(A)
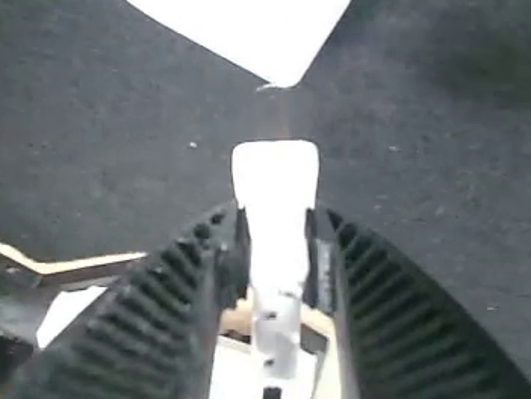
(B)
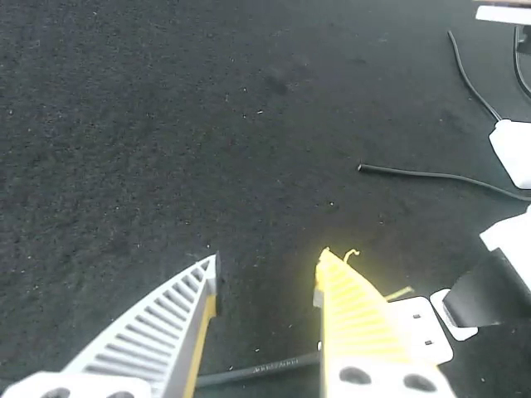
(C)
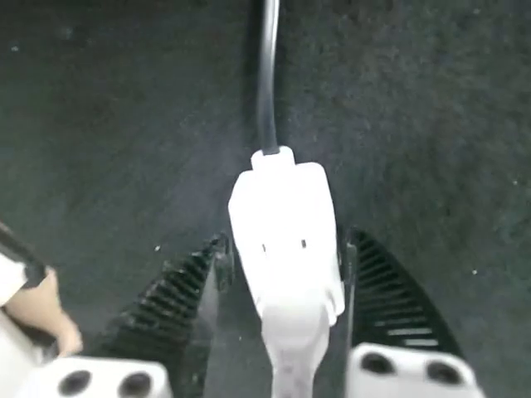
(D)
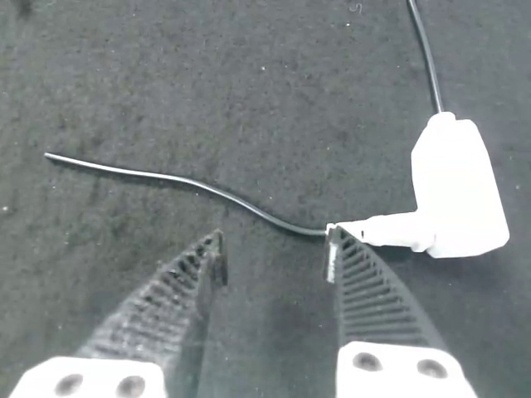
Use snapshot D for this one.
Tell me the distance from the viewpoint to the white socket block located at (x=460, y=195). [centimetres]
13.6
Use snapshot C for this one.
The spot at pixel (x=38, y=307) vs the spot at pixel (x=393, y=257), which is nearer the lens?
spot at pixel (x=393, y=257)
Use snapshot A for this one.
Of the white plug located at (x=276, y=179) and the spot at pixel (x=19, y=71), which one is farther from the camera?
spot at pixel (x=19, y=71)
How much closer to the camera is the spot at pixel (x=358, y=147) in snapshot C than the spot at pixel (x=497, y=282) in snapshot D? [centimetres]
4.0
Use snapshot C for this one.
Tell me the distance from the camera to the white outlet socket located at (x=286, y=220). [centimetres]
11.6
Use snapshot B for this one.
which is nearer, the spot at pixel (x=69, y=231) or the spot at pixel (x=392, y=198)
spot at pixel (x=69, y=231)
